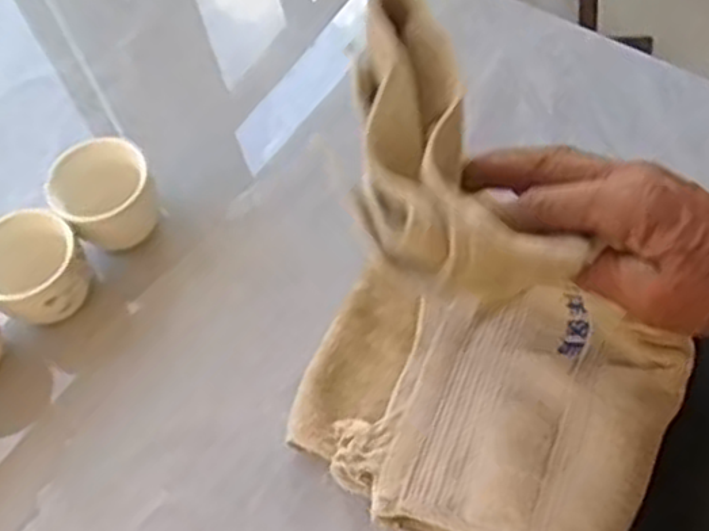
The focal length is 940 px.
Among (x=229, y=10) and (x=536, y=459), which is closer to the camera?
(x=536, y=459)

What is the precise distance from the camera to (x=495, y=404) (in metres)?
0.484

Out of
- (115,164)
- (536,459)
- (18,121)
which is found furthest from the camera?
(18,121)

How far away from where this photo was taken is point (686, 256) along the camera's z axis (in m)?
0.386

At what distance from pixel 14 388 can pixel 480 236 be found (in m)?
0.316

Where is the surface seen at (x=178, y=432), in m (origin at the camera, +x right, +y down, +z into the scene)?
(-0.095, 0.091, 0.532)

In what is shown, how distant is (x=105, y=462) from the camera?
0.527 meters

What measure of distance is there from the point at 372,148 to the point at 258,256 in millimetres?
194

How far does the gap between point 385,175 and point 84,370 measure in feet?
0.837

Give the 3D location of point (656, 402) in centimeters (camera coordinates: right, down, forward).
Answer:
(15.1, 6.9, 46.0)

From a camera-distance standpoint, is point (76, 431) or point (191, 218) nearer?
point (76, 431)

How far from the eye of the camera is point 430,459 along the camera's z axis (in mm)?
477

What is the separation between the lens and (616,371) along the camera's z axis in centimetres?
47.4

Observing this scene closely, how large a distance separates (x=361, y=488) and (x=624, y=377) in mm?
145

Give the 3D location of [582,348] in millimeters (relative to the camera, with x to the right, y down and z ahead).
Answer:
(122, 45, 496)

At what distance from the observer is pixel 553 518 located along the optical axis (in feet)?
1.447

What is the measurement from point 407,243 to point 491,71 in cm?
30.1

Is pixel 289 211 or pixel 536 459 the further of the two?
pixel 289 211

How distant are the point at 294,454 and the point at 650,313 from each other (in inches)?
8.24

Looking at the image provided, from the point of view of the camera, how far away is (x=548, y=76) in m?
0.619

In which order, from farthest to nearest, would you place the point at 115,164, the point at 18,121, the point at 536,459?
the point at 18,121 → the point at 115,164 → the point at 536,459

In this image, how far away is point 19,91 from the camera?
675mm

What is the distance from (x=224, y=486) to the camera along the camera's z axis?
0.510m
